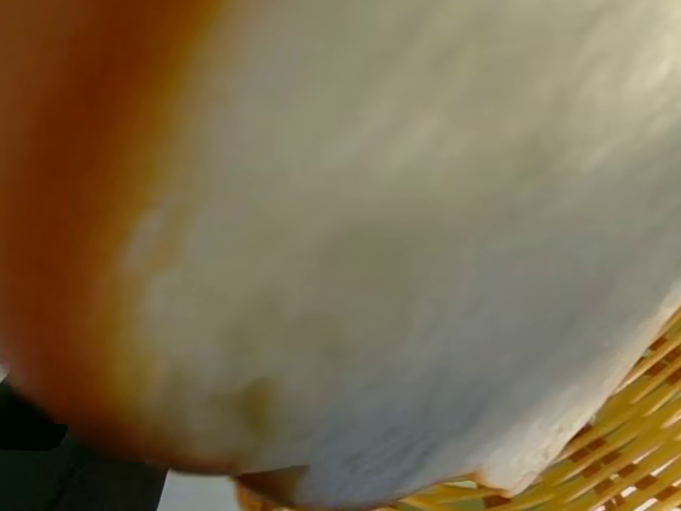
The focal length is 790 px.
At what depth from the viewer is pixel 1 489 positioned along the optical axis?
7.4 centimetres

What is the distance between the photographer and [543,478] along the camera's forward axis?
0.15 m

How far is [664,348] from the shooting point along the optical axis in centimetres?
15.6

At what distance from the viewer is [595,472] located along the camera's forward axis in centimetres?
15.3

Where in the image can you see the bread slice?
(454, 120)
